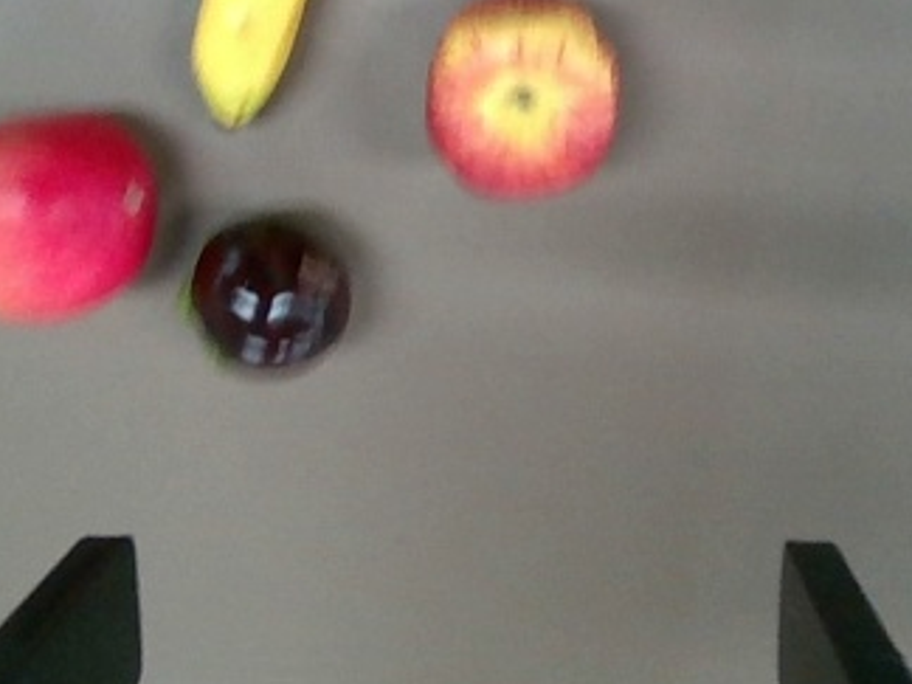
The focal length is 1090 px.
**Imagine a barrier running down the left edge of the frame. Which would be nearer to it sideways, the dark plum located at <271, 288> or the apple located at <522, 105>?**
the dark plum

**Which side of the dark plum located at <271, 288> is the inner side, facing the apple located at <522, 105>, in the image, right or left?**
right

